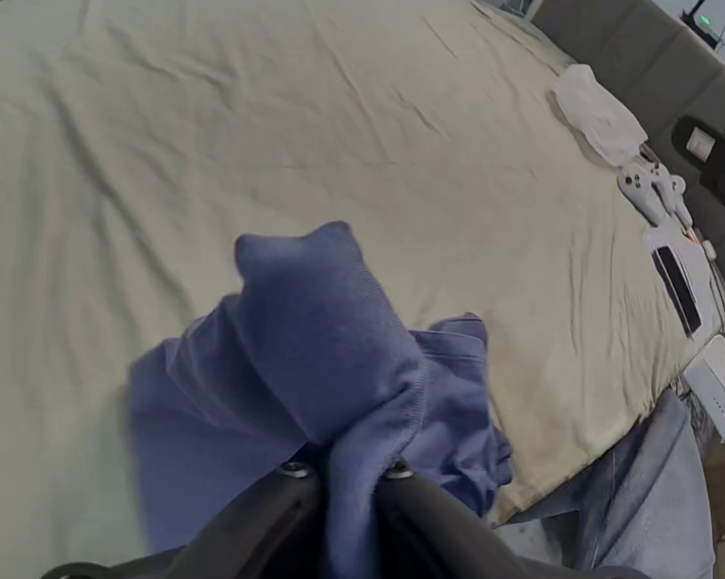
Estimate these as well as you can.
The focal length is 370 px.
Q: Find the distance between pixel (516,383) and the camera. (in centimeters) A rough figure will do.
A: 31
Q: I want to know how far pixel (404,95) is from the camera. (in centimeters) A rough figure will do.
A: 47
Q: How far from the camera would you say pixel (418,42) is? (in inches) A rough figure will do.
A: 23
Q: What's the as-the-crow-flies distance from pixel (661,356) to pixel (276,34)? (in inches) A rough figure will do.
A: 29
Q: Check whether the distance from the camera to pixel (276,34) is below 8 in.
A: no
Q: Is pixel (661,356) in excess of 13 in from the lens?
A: yes
